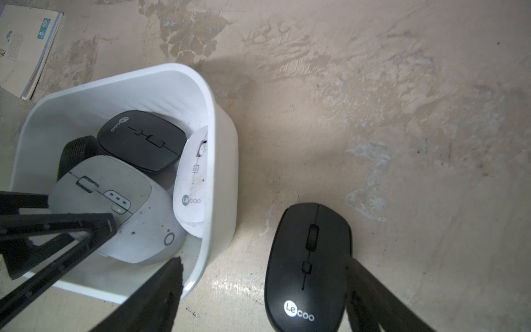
Query: distance from camera to the loose black mouse @ (x=307, y=259) in mm? Format: JSON
Result: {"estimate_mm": 135}
Query: Measure the sideways offset of the loose black mouse @ (x=307, y=259) from the jaws. In mm, please. Format: JSON Use signs: + is right.
Result: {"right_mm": 32}
